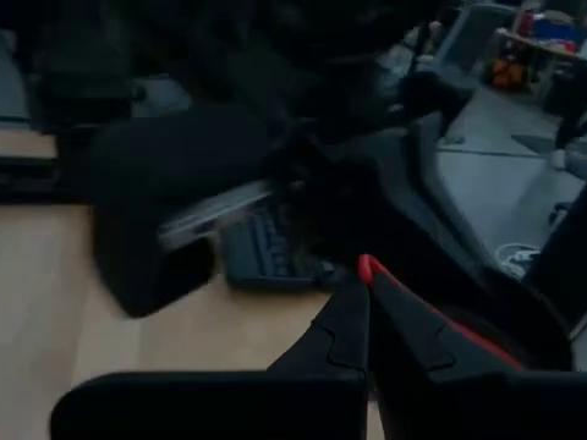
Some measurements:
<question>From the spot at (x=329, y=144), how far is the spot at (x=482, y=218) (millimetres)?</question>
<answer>~2452 millimetres</answer>
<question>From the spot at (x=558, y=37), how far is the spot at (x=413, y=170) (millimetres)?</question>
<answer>~5727 millimetres</answer>
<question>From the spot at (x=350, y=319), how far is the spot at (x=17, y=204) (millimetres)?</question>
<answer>~484 millimetres</answer>
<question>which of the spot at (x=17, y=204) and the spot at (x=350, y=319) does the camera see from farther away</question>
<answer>The spot at (x=17, y=204), by depth.</answer>
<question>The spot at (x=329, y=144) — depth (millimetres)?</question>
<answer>129 millimetres from the camera.</answer>
